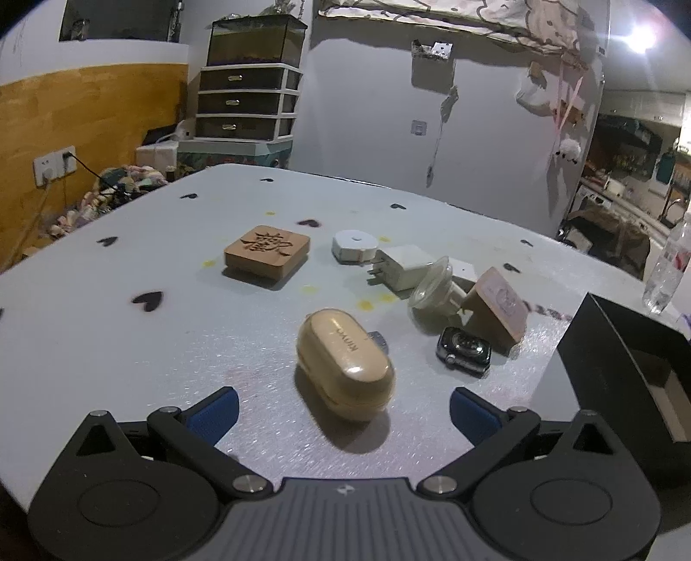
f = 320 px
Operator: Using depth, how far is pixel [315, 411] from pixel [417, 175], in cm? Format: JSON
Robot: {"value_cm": 113.1}
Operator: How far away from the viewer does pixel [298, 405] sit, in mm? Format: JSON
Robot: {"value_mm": 188}
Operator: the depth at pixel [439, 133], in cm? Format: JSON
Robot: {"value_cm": 100.3}
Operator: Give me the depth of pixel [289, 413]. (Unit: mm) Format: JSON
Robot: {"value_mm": 183}
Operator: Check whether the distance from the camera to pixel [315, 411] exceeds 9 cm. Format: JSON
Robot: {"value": true}
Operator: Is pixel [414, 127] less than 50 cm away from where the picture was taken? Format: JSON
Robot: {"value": false}
